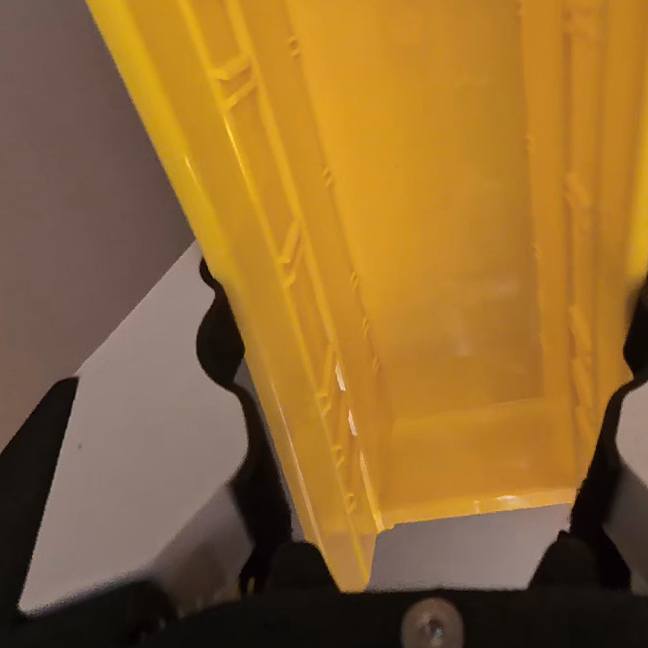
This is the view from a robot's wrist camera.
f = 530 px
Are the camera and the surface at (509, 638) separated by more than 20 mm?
yes
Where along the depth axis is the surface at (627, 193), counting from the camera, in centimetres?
Close to 9.5 cm.
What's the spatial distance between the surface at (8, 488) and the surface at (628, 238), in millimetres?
Straight line: 110 mm.
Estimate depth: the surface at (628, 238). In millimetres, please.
Looks like 99 mm.
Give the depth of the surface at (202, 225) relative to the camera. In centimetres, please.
Somewhere near 11.2 cm.
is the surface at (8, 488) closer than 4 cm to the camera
no
